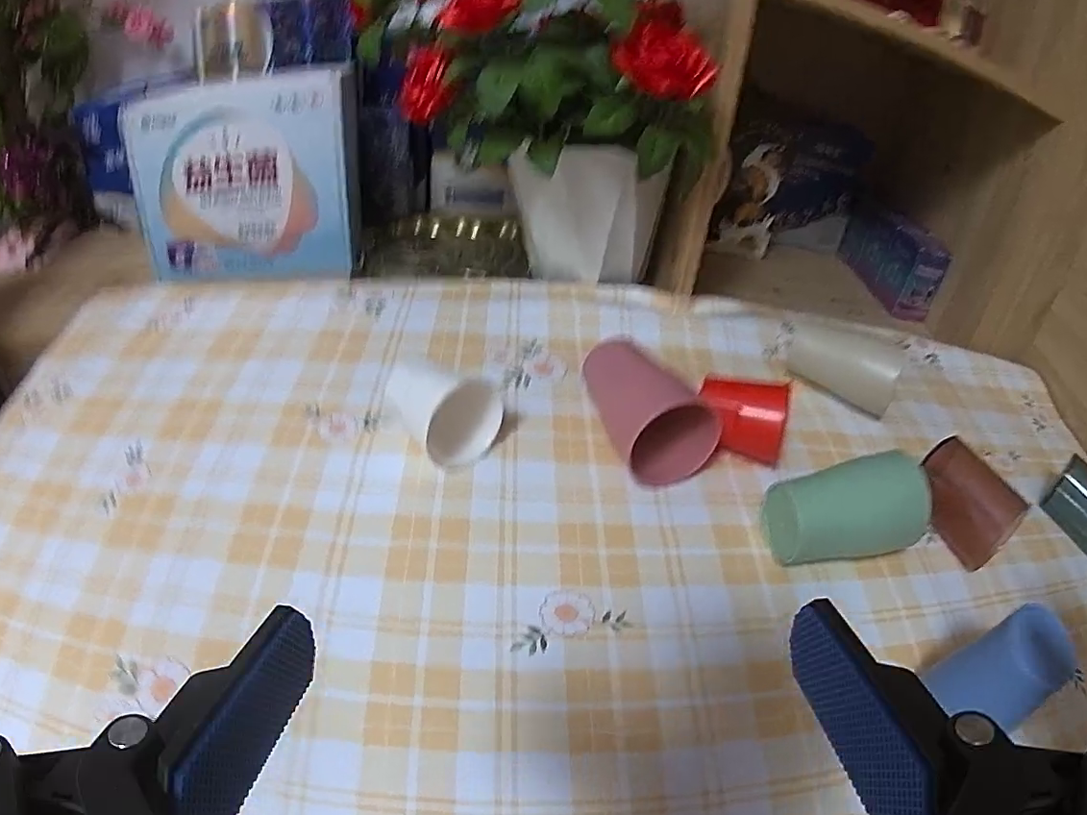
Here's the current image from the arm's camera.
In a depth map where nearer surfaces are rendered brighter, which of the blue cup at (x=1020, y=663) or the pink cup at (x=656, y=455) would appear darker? The pink cup.
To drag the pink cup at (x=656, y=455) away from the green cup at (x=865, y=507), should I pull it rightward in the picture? No.
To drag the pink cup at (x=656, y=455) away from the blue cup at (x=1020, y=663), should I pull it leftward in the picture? Yes.
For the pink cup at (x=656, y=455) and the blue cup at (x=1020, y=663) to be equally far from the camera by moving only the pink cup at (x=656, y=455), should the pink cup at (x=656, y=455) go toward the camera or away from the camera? Toward the camera.
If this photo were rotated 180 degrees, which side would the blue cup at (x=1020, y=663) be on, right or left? Left.
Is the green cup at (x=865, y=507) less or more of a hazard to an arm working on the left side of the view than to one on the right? Less.
